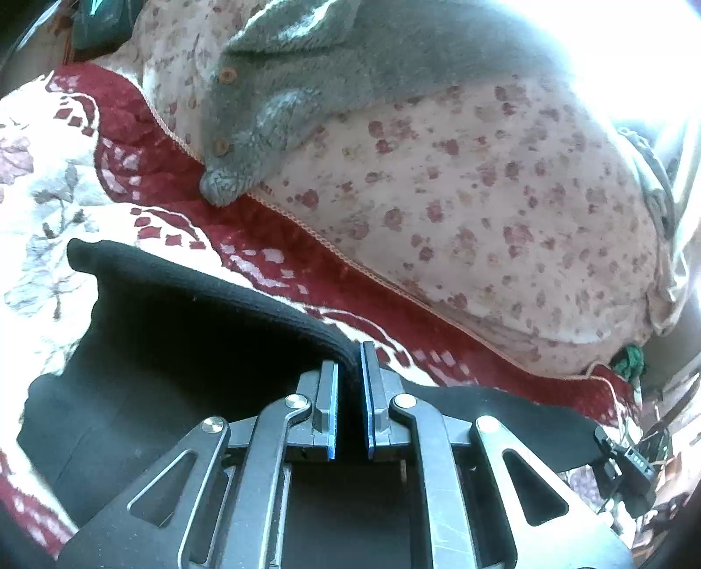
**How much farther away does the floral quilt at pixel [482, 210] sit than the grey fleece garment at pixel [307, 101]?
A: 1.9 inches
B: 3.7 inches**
B

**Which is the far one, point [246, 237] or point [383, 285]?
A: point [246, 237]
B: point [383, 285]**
B

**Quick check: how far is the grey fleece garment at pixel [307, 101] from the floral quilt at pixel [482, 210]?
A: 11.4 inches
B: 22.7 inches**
A

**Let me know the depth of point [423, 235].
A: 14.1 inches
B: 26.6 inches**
A

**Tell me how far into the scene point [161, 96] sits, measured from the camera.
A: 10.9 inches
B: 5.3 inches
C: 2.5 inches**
A

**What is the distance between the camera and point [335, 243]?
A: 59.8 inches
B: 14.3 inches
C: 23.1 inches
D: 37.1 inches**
B

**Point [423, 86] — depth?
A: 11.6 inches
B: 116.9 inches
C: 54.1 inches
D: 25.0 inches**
A

